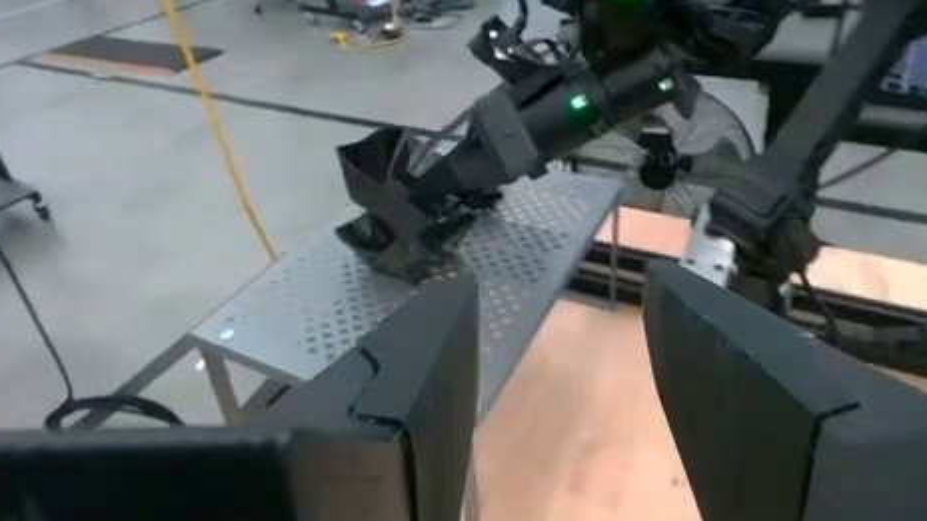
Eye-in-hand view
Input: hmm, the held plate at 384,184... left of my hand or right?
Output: left
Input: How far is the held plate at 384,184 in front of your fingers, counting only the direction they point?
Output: about 0.349 metres
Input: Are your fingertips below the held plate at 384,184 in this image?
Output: yes
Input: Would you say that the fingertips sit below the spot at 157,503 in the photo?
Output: no
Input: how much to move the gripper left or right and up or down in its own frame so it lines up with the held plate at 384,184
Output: 0.093 metres to the left, 0.118 metres down
